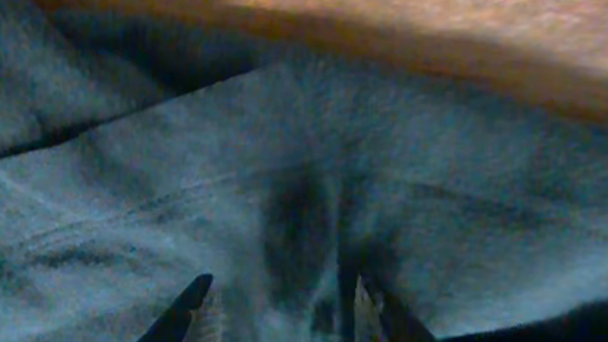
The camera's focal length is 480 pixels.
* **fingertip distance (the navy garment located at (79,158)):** 6.0 cm
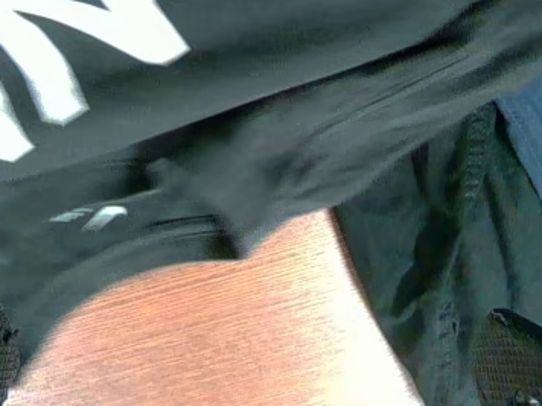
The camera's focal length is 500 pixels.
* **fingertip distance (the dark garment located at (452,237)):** 18.7 cm
